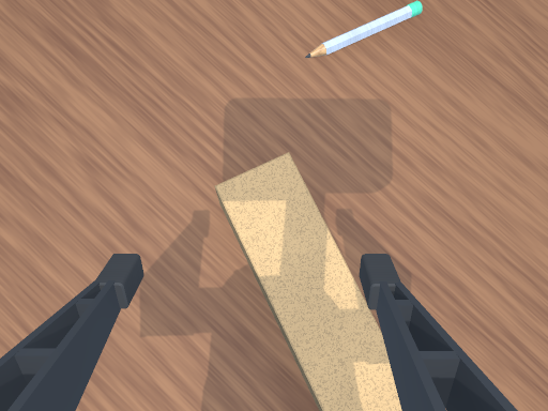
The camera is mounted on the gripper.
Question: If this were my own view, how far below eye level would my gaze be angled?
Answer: around 79°

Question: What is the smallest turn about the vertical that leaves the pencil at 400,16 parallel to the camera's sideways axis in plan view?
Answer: around 28°

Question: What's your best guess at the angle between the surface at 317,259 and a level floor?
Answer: around 0°

